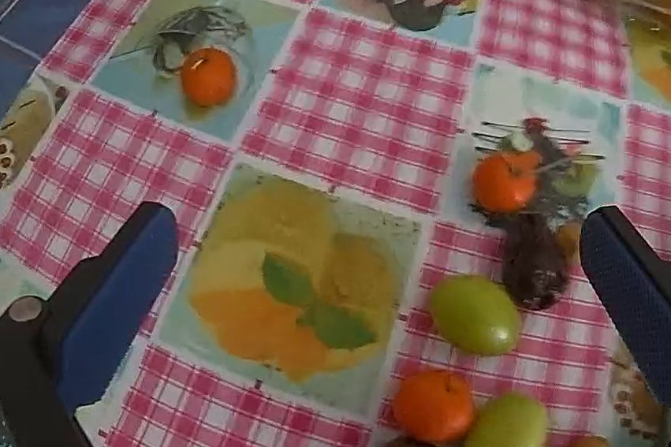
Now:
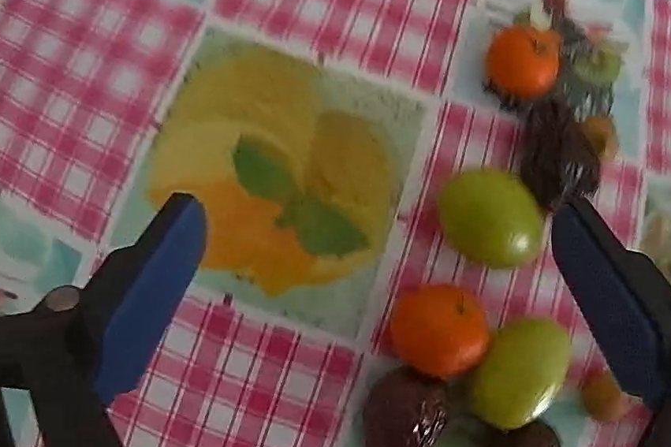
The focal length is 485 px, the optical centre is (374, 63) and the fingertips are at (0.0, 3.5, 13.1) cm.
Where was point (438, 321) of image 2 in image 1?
[430, 397]
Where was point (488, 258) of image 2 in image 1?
[475, 347]
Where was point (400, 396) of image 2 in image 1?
out of view
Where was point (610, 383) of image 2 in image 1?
out of view
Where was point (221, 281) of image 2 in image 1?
[252, 369]
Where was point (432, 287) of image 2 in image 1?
[428, 372]
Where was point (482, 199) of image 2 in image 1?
[468, 299]
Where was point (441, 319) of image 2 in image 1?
[432, 396]
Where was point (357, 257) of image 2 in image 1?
[365, 349]
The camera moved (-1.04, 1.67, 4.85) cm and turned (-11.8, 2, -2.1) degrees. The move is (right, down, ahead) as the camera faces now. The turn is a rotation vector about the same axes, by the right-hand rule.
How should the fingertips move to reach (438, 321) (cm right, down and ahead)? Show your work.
In image 1: (430, 397)
Lens distortion: too large to triangulate
Estimated depth ≈ 16.2 cm
Right of the camera ≈ 2.4 cm
Down from the camera ≈ 9.6 cm
Offset = (right, down, depth) - fingertips = (2.4, 9.6, 16.2) - (0.0, 3.5, 13.1) = (2.4, 6.1, 3.1) cm
Is that point where the fingertips would close? no
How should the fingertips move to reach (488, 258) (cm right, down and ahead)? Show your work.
In image 1: (475, 347)
Lens distortion: noticeable, but triangulation still works here
Without the rotation = (475, 347) rotated by (11.8, -2, 2.1) degrees = (441, 227)
Disparity in x = 441 - 488 = -47 px
Pixels from centre = 441 - 374 = 67 px
Depth = (focal length * move right - pixels from centre * move ahead) / disparity = (485 * (-1.04) - 67 * 4.85) / (-47) = (-504.4 - 324.95) / (-47) = -829.35 / (-47) = 17.6 cm
Right of the camera ≈ 4.5 cm
Down from the camera ≈ 7.6 cm
Offset = (right, down, depth) - fingertips = (4.5, 7.6, 17.6) - (0.0, 3.5, 13.1) = (4.5, 4.1, 4.5) cm
Is that point where the fingertips would close? no
